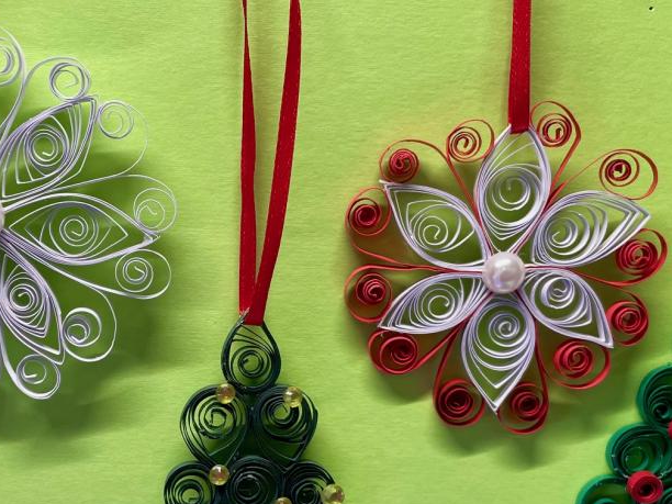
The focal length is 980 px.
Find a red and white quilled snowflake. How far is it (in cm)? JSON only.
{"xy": [504, 265], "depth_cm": 18.3}
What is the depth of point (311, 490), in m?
0.189
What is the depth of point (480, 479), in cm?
19.6
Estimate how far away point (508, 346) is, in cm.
19.0
